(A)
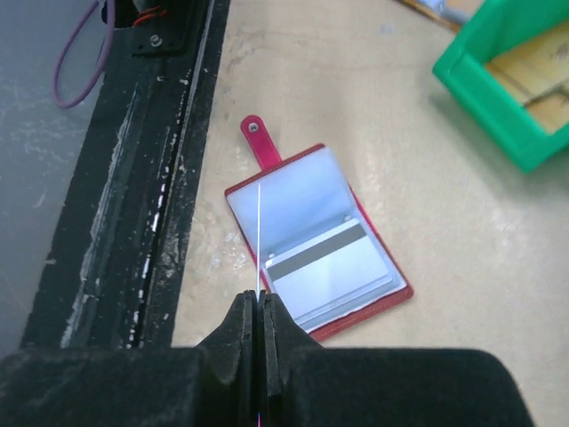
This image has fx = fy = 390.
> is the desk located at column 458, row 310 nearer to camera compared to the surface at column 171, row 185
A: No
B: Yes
B: Yes
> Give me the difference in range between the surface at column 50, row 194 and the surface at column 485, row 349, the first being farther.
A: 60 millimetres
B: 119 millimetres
B: 119 millimetres
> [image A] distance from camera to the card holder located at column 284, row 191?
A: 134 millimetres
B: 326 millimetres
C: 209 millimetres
B: 326 millimetres
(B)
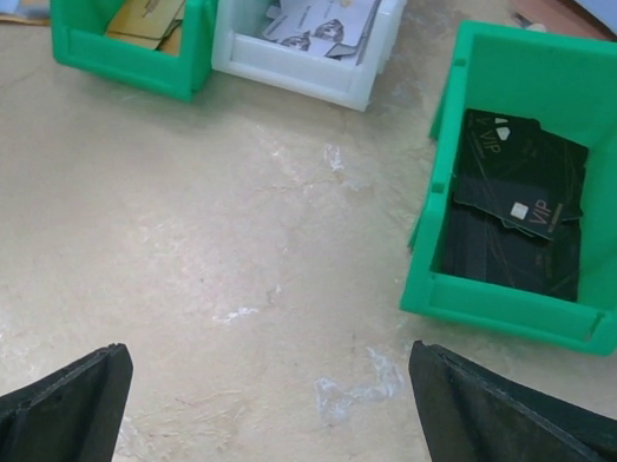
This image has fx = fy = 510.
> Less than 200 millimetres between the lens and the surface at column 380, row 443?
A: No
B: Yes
A: No
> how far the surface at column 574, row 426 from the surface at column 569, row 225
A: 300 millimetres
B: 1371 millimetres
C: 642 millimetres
A: 300 millimetres
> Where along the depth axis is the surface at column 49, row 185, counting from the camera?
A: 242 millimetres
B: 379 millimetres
B: 379 millimetres
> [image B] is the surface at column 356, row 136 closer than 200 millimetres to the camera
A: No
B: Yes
A: No
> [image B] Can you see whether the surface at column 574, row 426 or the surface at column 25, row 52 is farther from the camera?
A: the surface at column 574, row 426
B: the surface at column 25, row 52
B: the surface at column 25, row 52
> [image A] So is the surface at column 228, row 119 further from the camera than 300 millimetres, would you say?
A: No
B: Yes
B: Yes
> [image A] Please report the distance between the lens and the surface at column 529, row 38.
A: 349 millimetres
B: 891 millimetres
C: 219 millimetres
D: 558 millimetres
A: 349 millimetres
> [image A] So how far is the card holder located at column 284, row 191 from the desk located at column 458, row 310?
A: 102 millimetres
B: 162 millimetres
B: 162 millimetres
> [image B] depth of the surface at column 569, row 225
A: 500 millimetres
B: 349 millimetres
B: 349 millimetres
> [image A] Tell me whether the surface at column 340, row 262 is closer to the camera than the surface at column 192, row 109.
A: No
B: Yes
B: Yes
